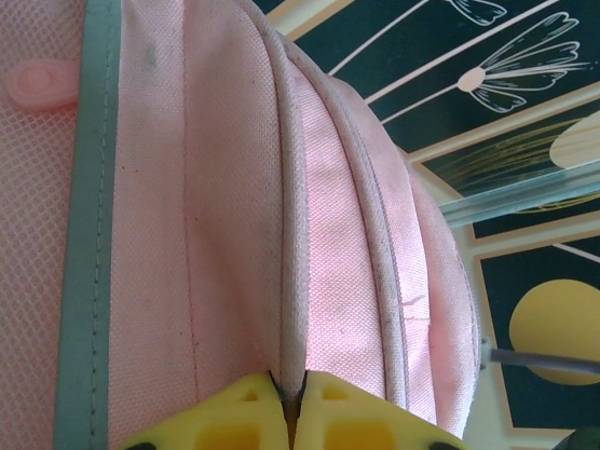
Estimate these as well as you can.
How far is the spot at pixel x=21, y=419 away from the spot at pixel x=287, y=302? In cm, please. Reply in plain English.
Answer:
Estimated: 6.1 centimeters.
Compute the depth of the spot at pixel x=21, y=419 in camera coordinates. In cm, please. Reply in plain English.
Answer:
The depth is 8.5 centimeters.
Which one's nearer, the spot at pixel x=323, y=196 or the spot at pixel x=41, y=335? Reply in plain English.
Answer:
The nearer one is the spot at pixel x=41, y=335.
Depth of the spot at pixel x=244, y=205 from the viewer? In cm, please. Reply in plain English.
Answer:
Around 10.3 centimeters.
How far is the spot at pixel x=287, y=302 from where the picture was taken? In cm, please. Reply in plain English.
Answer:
Estimated at 8.9 centimeters.
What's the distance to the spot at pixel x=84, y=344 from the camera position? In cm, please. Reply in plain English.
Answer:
About 9.0 centimeters.
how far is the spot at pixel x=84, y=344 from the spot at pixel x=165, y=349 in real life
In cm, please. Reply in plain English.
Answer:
Around 1.8 centimeters.
